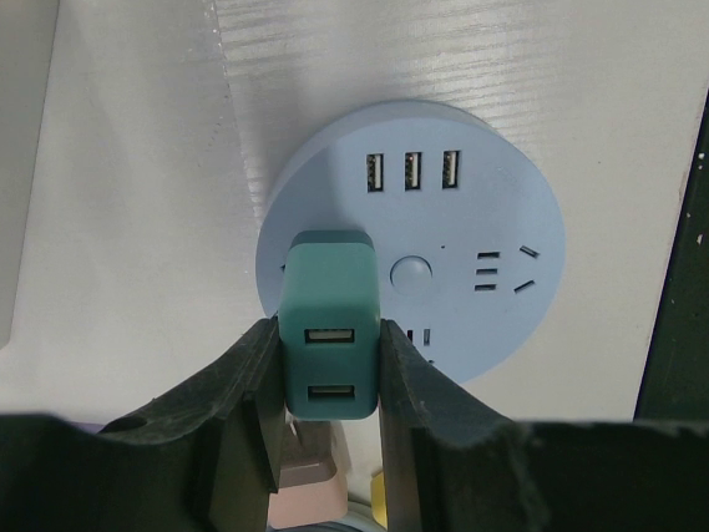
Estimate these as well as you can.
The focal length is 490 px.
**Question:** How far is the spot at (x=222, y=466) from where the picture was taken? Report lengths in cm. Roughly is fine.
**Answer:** Close to 7cm.

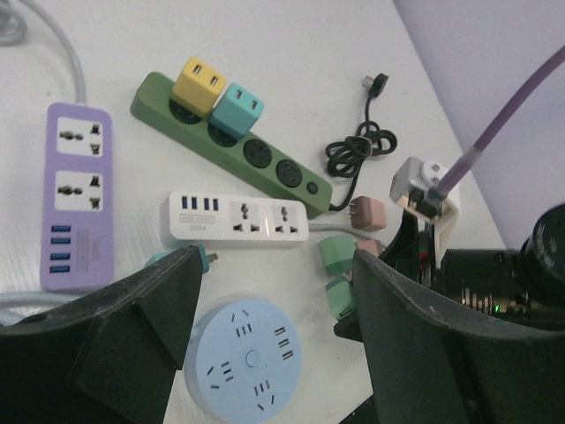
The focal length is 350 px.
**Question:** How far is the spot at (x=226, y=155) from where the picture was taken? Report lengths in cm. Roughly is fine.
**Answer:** Close to 37cm.

